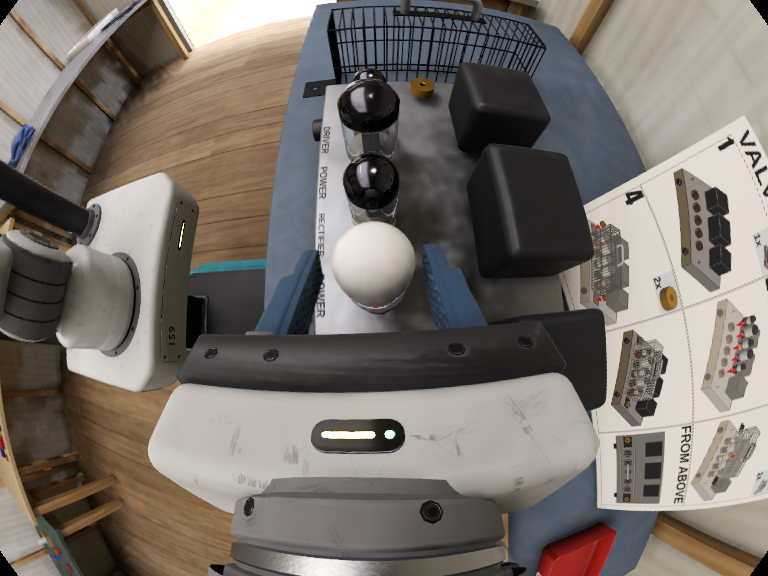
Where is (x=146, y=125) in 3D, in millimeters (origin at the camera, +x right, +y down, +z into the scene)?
(-1743, -1193, 1281)

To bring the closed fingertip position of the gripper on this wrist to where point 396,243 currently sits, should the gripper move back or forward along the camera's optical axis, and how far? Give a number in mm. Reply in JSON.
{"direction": "back", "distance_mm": 39}

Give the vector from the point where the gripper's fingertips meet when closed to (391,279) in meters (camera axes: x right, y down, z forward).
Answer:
(0.011, 0.012, -0.041)

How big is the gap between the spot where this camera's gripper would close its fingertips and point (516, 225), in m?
0.098

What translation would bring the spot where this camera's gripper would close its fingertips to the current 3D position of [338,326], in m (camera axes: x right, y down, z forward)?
(-0.030, 0.047, 0.062)

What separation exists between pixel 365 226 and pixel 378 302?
0.117 feet

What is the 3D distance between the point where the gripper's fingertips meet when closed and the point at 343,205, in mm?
104

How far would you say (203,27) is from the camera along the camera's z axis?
1549 mm

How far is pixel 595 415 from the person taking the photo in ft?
0.845

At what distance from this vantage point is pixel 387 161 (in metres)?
0.146

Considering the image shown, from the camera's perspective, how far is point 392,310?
22.8cm

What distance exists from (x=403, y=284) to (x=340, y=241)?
1.41 inches

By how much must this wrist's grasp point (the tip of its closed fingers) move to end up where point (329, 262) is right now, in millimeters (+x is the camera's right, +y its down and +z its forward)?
(-39, -6, 72)

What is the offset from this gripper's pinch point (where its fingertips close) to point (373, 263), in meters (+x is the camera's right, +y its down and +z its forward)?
(0.003, 0.005, -0.043)

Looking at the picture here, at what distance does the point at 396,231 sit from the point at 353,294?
3.6 centimetres

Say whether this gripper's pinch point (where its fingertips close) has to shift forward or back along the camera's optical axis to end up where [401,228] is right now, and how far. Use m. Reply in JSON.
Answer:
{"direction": "forward", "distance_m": 0.077}

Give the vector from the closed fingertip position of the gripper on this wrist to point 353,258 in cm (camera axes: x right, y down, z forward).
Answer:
(-0.6, 0.3, -4.2)

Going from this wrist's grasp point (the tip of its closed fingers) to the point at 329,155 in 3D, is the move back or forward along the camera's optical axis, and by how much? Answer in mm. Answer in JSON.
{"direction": "forward", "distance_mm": 91}

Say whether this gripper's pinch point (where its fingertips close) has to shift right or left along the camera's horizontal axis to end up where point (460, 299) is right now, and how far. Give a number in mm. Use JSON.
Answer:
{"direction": "right", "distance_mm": 38}

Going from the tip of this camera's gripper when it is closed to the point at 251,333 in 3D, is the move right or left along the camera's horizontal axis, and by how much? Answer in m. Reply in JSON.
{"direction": "left", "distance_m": 0.040}
